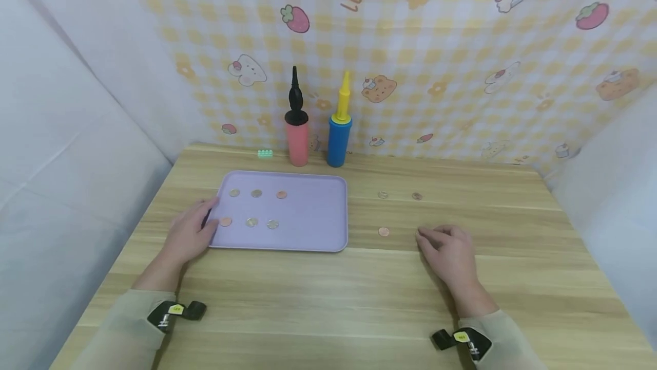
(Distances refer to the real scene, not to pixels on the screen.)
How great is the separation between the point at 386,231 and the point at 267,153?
1.251 feet

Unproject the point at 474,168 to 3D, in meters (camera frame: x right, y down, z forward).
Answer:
(0.416, -0.052, 0.696)

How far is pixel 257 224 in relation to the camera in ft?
1.722

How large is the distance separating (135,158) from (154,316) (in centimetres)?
38.4

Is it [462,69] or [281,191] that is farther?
[281,191]

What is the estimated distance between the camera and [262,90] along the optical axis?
0.509 m

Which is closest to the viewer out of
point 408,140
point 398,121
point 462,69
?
point 462,69

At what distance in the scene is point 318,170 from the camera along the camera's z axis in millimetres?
647

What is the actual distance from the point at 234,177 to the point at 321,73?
34.1cm

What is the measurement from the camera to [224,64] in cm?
46.2

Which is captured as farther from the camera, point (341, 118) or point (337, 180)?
point (337, 180)

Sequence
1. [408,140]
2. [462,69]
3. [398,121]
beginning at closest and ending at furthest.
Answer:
1. [462,69]
2. [398,121]
3. [408,140]

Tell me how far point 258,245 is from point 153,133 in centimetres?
40.9

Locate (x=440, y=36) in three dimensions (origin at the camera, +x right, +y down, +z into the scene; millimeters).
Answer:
(173, -264, 383)

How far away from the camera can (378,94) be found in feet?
1.576

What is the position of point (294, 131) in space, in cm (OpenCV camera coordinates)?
(-8.8, -13.6, 55.2)

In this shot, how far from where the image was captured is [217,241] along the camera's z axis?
490mm

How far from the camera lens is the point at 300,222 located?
1.745ft

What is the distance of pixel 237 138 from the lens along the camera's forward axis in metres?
0.650

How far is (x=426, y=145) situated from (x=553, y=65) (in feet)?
0.954

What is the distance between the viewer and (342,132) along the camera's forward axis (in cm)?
54.8

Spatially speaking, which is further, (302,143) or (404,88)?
(302,143)

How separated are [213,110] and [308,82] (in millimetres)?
262
